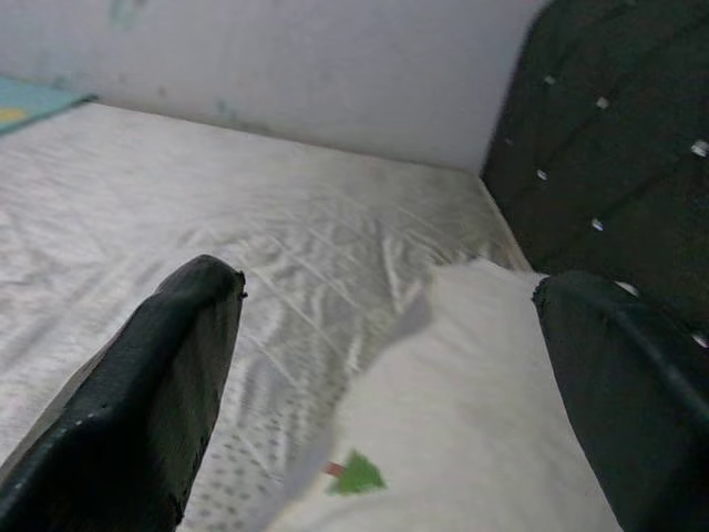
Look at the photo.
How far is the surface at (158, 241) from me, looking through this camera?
30.8 inches from the camera.
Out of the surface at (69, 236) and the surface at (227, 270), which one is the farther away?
The more distant is the surface at (69, 236).
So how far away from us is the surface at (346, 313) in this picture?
Somewhere near 27.9 inches.
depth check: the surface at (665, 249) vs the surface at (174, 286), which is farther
The surface at (665, 249), by depth.
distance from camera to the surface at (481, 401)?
Around 15.4 inches.
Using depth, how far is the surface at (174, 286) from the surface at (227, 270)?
Somewhere around 0.6 inches.
